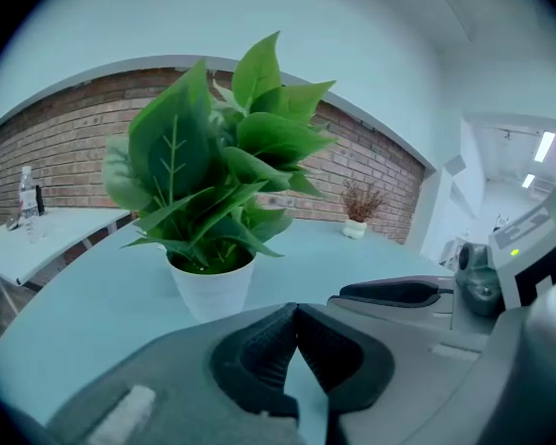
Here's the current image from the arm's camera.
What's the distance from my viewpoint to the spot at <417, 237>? 1134 mm
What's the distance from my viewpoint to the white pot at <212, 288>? 132 mm
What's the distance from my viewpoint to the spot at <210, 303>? 140 mm
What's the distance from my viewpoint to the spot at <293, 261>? 352 mm
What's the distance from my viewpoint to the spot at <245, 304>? 208 mm
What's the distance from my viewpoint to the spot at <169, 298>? 186 mm
